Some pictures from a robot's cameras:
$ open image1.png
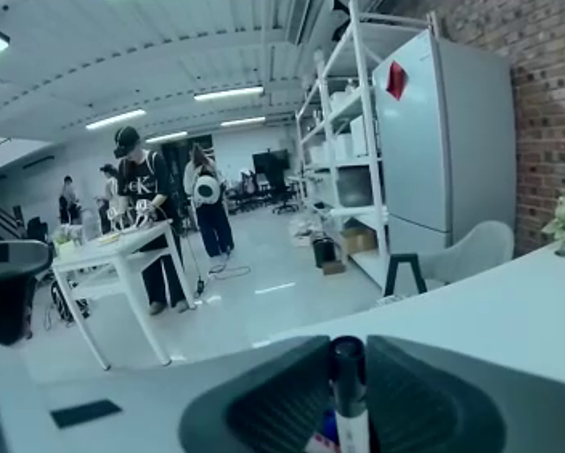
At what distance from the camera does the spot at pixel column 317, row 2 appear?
Approximately 1.84 m.
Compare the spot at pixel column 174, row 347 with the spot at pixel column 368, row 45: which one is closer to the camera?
The spot at pixel column 368, row 45 sits closer.
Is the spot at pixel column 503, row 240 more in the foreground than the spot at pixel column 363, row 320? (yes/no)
no
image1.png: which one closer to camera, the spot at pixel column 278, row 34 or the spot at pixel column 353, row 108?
The spot at pixel column 353, row 108 is in front.
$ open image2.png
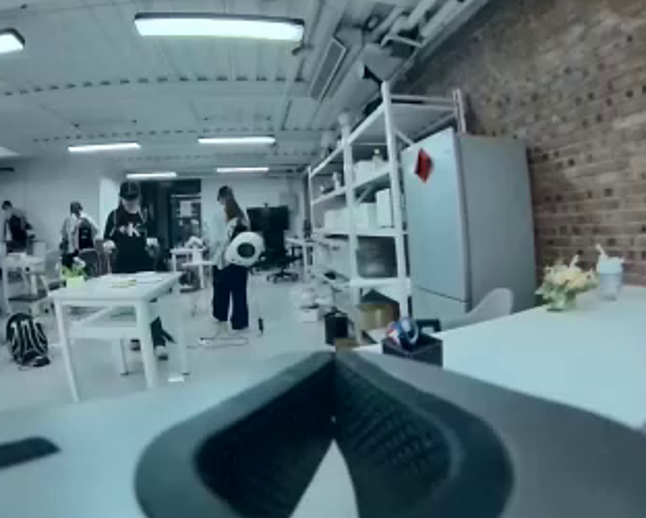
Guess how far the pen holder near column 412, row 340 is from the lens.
I'd estimate 0.63 m.
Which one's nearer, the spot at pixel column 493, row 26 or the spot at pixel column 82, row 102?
The spot at pixel column 493, row 26, I think.
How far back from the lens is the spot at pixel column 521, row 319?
Depth: 0.95 m.
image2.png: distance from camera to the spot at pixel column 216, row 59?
It's about 2.84 m away.
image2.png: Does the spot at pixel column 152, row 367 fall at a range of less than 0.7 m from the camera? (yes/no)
no
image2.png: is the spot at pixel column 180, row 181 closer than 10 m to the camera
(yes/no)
yes
